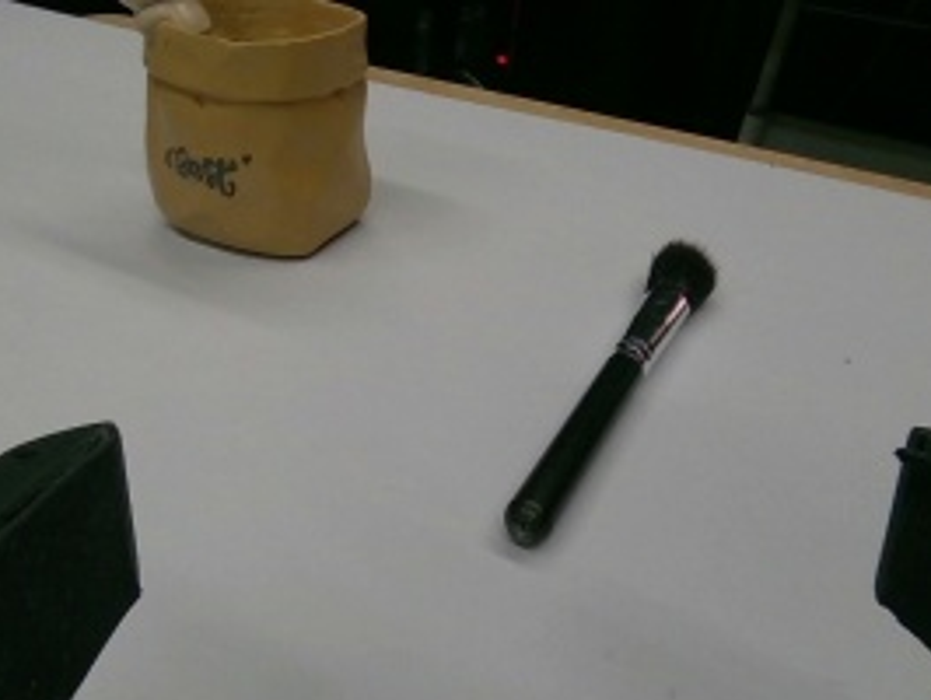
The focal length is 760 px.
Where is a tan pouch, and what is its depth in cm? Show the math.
Position in the image: (257, 134)
Endpoints: (144, 131), (361, 126)
Apparent size = √((361 − 144)² + (131 − 126)²) = 217 px
True size ≈ 7.8 cm
Distance from the camera = focal length × true size ÷ apparent size = 760 × 7.8 ÷ 217 = 27.3 cm
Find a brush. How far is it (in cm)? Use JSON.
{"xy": [607, 404], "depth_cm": 20.5}
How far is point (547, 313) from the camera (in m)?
0.26
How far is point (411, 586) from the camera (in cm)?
16.8
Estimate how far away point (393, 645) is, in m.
0.15
